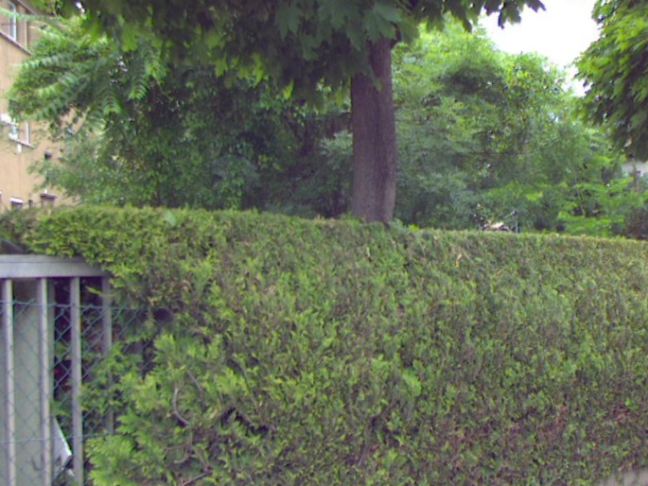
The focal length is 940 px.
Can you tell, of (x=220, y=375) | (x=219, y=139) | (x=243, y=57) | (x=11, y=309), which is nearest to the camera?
(x=11, y=309)

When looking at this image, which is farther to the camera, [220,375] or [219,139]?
[219,139]

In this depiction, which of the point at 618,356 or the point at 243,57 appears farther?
the point at 618,356

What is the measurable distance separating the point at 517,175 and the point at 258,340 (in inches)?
386

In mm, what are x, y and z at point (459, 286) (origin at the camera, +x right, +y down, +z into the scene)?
(688, 218, 4795)

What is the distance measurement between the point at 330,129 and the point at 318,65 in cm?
878

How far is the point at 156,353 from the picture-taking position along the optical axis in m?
3.74

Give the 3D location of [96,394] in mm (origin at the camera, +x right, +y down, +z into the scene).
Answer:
(-880, 566, 3605)

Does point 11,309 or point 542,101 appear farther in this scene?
point 542,101

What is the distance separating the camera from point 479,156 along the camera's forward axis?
1407cm

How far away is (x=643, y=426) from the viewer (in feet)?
20.1

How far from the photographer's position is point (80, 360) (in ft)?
12.3

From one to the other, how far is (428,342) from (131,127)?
9.52 meters

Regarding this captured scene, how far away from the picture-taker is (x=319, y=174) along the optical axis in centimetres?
1347

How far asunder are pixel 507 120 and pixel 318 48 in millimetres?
9253

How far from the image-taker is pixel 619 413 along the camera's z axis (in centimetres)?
592

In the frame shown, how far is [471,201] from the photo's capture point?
13.1 metres

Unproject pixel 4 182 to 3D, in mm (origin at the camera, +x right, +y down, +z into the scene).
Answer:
(-9512, -1708, 27947)

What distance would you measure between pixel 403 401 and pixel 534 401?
1.10m

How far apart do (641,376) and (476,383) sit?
5.44 feet

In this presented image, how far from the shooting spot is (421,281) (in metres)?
4.65

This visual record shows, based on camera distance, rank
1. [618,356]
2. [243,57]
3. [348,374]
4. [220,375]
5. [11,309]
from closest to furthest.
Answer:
1. [11,309]
2. [220,375]
3. [348,374]
4. [243,57]
5. [618,356]

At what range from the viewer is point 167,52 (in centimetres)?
525
